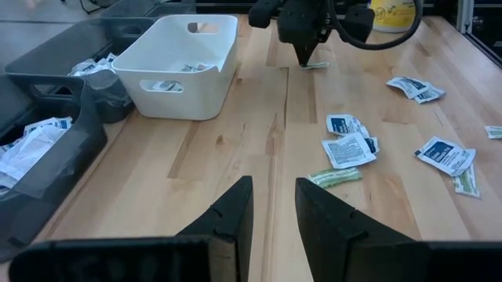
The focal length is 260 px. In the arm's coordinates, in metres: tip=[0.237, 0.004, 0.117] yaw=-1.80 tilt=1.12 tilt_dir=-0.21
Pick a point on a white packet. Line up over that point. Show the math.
White packet: pixel (440, 153)
Spot straight below the gripper: below the picture
Offset right in the picture ≈ 0.207 m
Offset up in the picture ≈ 0.140 m
Picture right, in the arm's axes = (cos(yaw), sin(yaw)) = (cos(-1.80), sin(-1.80)) = (-0.227, -0.974)
Picture up, in the arm's axes = (-sin(yaw), cos(yaw)) = (0.974, -0.227)
Move = offset right × picture right + offset up × picture up = 0.207 × (-0.227, -0.974) + 0.140 × (0.974, -0.227) = (0.089, -0.233) m
Goal = tip + move = (0.237, 0.004) + (0.089, -0.233) = (0.326, -0.229) m
Distance to move = √(0.089² + (-0.233)²) = 0.249 m
Lined up to begin with (within 0.02 m)? 0.249 ≥ 0.02, so no
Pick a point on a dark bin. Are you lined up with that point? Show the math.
Dark bin: pixel (30, 203)
Spot straight below the gripper: below the picture
Offset right in the picture ≈ -0.228 m
Offset up in the picture ≈ 0.063 m
Picture right, in the arm's axes = (cos(yaw), sin(yaw)) = (cos(-1.80), sin(-1.80)) = (-0.227, -0.974)
Picture up, in the arm's axes = (-sin(yaw), cos(yaw)) = (0.974, -0.227)
Move = offset right × picture right + offset up × picture up = -0.228 × (-0.227, -0.974) + 0.063 × (0.974, -0.227) = (0.113, 0.208) m
Goal = tip + move = (0.237, 0.004) + (0.113, 0.208) = (0.350, 0.212) m
Distance to move = √(0.113² + 0.208²) = 0.237 m
Lined up (within 0.02 m)? 0.237 ≥ 0.02, so no
